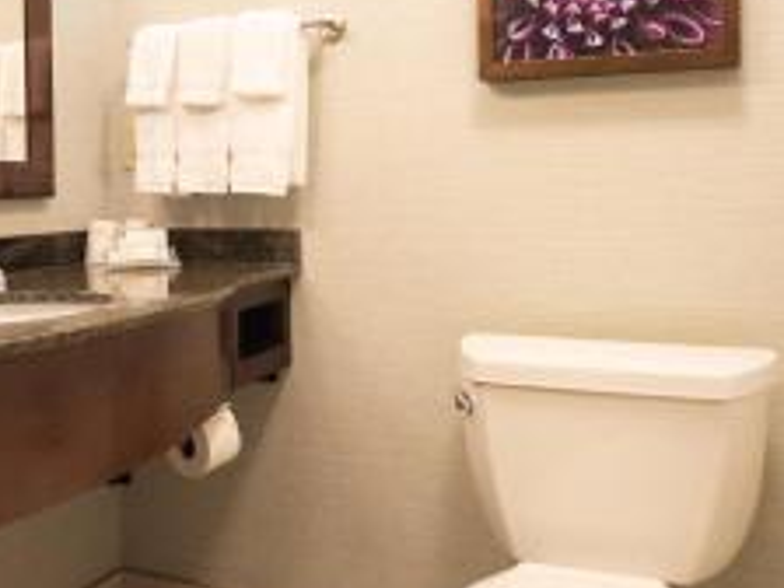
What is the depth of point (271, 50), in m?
1.81
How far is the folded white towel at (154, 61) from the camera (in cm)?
192.7
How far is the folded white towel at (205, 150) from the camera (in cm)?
187.8
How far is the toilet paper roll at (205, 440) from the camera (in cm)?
163.6
